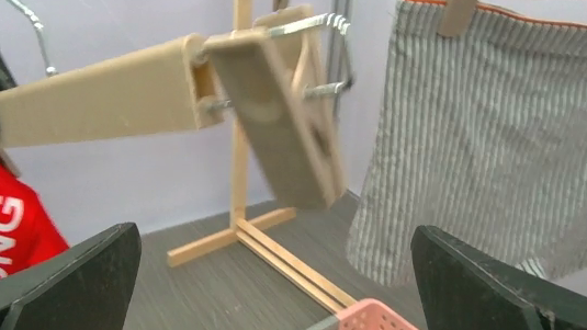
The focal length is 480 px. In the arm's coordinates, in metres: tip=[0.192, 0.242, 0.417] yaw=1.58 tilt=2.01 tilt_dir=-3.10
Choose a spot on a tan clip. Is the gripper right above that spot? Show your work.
Tan clip: pixel (266, 67)
Going straight down, the gripper lands at: (272, 235)
Offset right in the image ≈ -0.005 m
Offset up in the image ≈ -0.013 m (measured parallel to the ground, though from here the point appears above the landing spot)
Image right, in the arm's axes = (cos(yaw), sin(yaw)) = (cos(1.58), sin(1.58)) = (-0.009, 1.000)
Image up, in the arm's axes = (-sin(yaw), cos(yaw)) = (-1.000, -0.009)
Move = offset right · image right + offset up · image up = -0.005 · (-0.009, 1.000) + (-0.013) · (-1.000, -0.009) = (0.013, -0.005) m
Goal = tip + move = (0.192, 0.242) + (0.013, -0.005) = (0.205, 0.237) m
Distance to move = √(0.013² + (-0.005)²) = 0.014 m
Lined up (within 0.02 m)? 0.014 < 0.02, so yes
